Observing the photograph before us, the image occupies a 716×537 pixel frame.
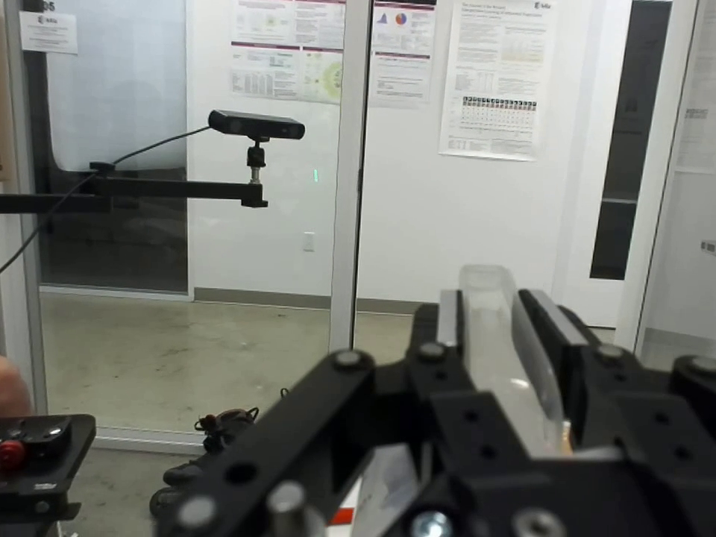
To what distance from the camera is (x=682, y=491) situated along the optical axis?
0.248 ft

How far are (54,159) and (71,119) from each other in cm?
16.6

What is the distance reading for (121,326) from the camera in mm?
2687

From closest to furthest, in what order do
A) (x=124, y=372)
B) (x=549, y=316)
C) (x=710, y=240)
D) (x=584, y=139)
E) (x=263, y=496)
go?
(x=263, y=496)
(x=549, y=316)
(x=710, y=240)
(x=124, y=372)
(x=584, y=139)

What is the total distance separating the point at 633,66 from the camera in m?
2.694

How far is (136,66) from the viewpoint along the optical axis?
206.2cm

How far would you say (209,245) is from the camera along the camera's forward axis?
227.0 centimetres

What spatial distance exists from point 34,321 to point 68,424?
171.4 cm

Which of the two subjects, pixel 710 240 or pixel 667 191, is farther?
pixel 667 191

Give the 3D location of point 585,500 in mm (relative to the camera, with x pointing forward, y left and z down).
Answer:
(83, -35, 36)

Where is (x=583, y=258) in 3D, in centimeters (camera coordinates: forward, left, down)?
(288.2, -121.3, -5.4)

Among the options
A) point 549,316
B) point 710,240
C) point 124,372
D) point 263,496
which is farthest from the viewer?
point 124,372

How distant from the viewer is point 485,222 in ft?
9.423

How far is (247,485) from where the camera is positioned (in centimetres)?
8.7

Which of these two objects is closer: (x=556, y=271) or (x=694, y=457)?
(x=694, y=457)

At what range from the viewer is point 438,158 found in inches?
110.47

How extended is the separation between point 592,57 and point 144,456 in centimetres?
270.9

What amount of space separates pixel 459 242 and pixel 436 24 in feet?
3.586

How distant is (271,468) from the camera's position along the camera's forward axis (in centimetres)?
8.9

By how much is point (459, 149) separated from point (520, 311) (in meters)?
2.756

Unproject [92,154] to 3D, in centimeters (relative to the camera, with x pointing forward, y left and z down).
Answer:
(212.8, 99.8, -43.0)

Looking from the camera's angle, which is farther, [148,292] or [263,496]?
[148,292]

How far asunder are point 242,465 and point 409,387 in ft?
0.126
